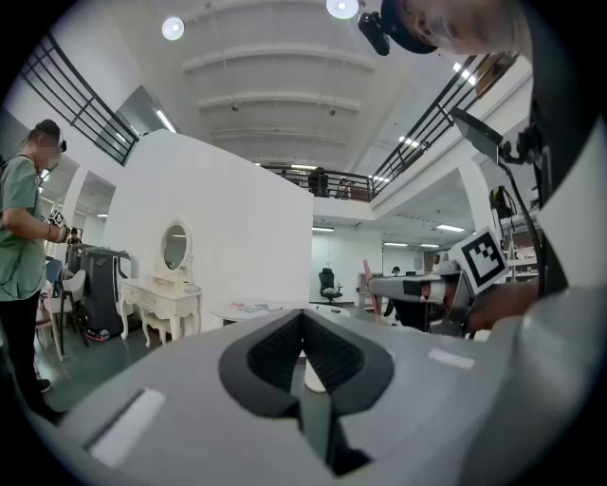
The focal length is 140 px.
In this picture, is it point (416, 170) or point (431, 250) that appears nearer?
point (416, 170)

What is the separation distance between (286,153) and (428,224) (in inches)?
238.51

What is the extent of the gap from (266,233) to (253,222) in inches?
8.10

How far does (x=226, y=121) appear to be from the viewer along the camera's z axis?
156.16 inches

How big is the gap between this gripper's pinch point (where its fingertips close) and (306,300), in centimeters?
153.2

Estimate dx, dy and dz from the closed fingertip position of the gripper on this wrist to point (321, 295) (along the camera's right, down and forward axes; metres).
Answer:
(0.584, 1.553, 4.027)

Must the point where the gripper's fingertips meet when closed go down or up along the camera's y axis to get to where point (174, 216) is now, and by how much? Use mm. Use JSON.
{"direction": "up", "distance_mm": 397}

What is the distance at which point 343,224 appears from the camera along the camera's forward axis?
447.9 centimetres

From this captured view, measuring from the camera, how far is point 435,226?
12.318 feet

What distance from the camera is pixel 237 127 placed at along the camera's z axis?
4.345 m

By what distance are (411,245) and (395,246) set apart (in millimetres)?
760

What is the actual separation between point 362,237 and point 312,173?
9.032ft

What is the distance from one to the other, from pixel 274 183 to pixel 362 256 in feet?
12.977

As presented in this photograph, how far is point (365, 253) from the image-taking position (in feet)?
15.281

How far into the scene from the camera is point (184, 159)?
1.701 metres

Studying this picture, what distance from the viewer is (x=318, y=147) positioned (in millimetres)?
5273

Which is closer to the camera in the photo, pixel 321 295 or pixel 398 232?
pixel 321 295

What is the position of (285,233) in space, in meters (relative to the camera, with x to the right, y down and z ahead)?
(-0.199, -0.108, 1.636)

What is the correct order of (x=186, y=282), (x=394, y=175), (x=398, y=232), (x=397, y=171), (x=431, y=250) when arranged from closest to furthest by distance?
(x=186, y=282) → (x=397, y=171) → (x=394, y=175) → (x=398, y=232) → (x=431, y=250)

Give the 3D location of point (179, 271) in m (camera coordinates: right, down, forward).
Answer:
(-1.408, 0.330, 1.337)

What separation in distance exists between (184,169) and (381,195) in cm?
387.5

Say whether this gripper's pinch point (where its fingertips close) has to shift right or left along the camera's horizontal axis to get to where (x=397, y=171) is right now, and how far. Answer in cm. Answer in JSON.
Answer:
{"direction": "right", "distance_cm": 238.6}

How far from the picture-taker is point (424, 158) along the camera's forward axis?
5.560 ft

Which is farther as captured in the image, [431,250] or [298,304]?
[431,250]

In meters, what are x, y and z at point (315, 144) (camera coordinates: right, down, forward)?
(0.529, -3.961, 5.139)

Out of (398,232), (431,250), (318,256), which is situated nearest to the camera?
(318,256)

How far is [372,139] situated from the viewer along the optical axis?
3.736 meters
